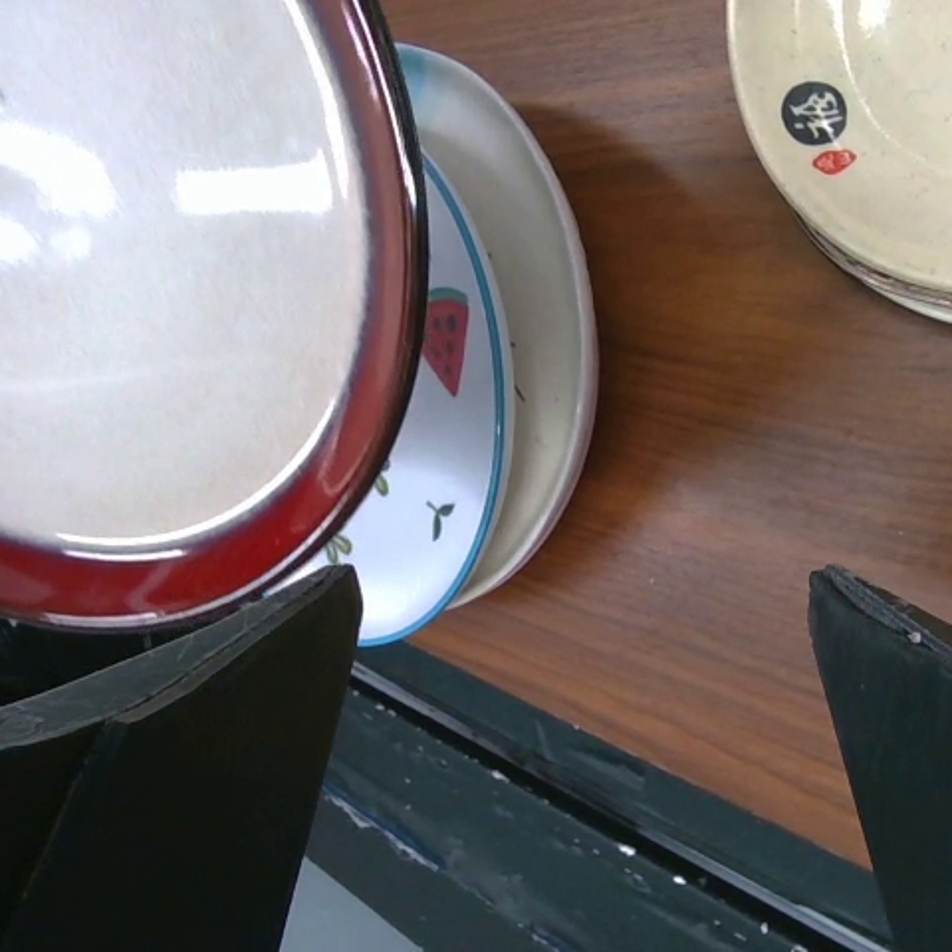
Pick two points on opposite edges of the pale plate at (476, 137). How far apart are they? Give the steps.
True span ~ 14.8 cm
Opposite edges: (486, 83), (535, 551)
Span in the image = sqrt((535 - 486)**2 + (551 - 83)**2) = 471 px
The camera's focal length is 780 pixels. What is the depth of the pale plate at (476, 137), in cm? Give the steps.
Distance from the camera = focal length * true span / span in the image = 780 * 14.8 / 471 = 24.5 cm
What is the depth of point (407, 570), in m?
0.294
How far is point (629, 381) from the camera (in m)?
0.282
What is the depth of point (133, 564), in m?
0.191
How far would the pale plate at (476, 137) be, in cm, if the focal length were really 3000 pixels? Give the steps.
Distance from the camera = focal length * true span / span in the image = 3000 * 14.8 / 471 = 94.3 cm
